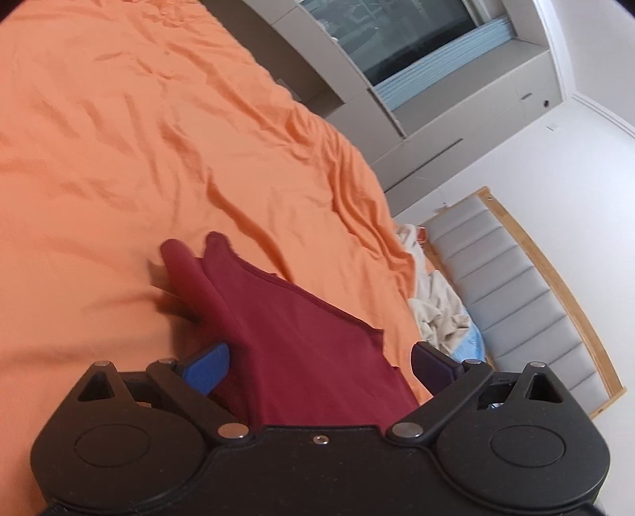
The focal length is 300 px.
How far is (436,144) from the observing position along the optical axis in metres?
1.90

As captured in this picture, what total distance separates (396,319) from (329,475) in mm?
660

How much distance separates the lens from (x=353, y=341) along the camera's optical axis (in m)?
0.43

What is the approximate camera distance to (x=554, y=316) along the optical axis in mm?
1052

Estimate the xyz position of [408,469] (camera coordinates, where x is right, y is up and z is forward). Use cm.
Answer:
(1.7, -3.9, 4.7)

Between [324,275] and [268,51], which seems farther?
[268,51]

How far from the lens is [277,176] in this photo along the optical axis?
0.62 meters

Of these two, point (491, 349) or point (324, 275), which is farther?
point (491, 349)

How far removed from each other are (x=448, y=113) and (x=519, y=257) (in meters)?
1.13

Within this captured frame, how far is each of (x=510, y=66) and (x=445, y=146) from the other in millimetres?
923

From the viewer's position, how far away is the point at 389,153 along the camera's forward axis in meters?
1.91

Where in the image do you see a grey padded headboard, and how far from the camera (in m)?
(516, 302), 1.210 m

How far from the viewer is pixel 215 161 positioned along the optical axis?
42.1 cm

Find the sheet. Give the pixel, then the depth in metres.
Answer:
(119, 159), 0.248 metres

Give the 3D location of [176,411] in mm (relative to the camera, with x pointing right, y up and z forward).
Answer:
(-41, -39, 70)

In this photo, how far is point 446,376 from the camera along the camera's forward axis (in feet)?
0.35

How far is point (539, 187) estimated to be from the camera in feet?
5.10

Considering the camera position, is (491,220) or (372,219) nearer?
(372,219)

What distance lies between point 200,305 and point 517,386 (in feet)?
0.65
